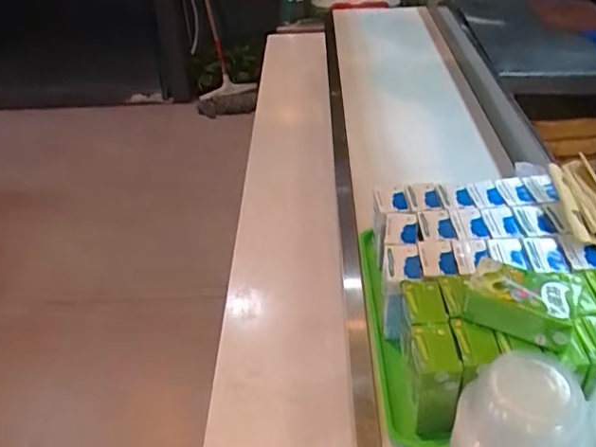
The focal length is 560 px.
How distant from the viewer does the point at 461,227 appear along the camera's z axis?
71.4 cm

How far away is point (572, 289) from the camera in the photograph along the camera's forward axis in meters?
0.57

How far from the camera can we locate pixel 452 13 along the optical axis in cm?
138.2

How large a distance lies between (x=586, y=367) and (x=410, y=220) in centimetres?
27.5

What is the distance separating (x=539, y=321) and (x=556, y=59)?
901mm

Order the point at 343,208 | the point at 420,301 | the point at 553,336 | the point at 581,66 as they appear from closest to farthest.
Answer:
1. the point at 553,336
2. the point at 420,301
3. the point at 343,208
4. the point at 581,66

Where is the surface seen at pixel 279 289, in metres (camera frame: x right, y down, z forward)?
(-0.037, 0.139, 1.186)

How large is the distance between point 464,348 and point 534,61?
906 millimetres

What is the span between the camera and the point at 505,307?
0.57m

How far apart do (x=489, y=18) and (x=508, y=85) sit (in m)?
0.80

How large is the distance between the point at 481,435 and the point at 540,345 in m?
0.12

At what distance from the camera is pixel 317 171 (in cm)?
116.4

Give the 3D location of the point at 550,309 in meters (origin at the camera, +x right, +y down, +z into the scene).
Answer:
(0.254, 0.086, 0.557)

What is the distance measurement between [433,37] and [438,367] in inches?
38.45

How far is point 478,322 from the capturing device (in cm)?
57.7

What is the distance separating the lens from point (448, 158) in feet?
4.53

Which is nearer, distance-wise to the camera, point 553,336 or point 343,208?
point 553,336

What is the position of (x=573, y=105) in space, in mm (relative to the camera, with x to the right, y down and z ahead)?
(642, -274, 1285)

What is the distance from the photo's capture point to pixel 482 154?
1.36m

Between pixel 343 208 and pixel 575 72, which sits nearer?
pixel 343 208

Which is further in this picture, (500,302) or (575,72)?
(575,72)

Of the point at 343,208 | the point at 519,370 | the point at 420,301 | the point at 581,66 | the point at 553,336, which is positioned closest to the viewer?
the point at 519,370

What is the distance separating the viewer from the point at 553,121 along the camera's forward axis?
130.5 cm
